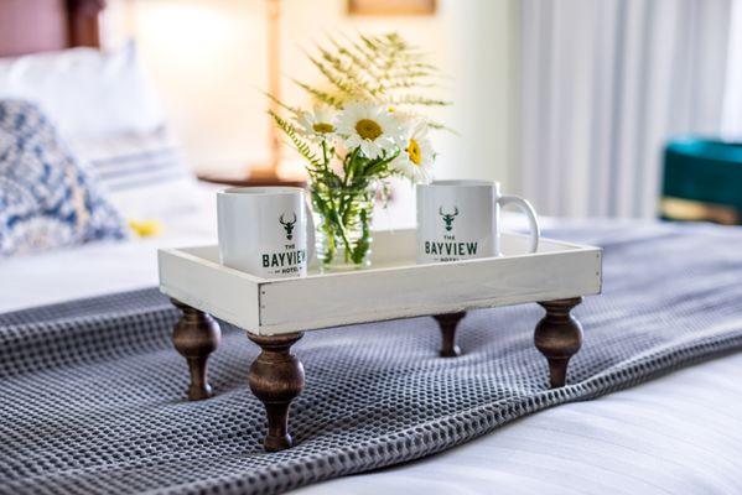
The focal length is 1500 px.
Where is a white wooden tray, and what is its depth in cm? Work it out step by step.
Location: (378, 286)
Edges: (166, 293), (597, 275)
Span in pixels = sqrt((597 - 166)^2 + (293 - 275)^2) = 431 px
Physical span: about 40.8 cm
Distance = focal length * physical span / span in pixels = 1500 * 40.8 / 431 = 142.0 cm
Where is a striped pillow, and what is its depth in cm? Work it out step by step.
Location: (141, 173)
Edges: (73, 141), (197, 203)
Span in pixels = sqrt((197 - 73)^2 + (203 - 141)^2) = 139 px
Physical span: about 24.1 cm
Distance = focal length * physical span / span in pixels = 1500 * 24.1 / 139 = 260.1 cm
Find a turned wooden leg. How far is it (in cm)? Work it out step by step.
Location: (276, 385)
Edges: (275, 335), (278, 449)
Span in pixels = sqrt((278 - 275)^2 + (449 - 335)^2) = 114 px
Physical span: about 10.2 cm
Distance = focal length * physical span / span in pixels = 1500 * 10.2 / 114 = 134.2 cm
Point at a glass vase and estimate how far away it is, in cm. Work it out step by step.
Location: (343, 227)
Edges: (341, 187), (344, 270)
Span in pixels = sqrt((344 - 341)^2 + (270 - 187)^2) = 83 px
Physical span: about 8.5 cm
Distance = focal length * physical span / span in pixels = 1500 * 8.5 / 83 = 153.6 cm
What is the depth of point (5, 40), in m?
2.843
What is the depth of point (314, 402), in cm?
145.9
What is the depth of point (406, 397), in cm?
145.4
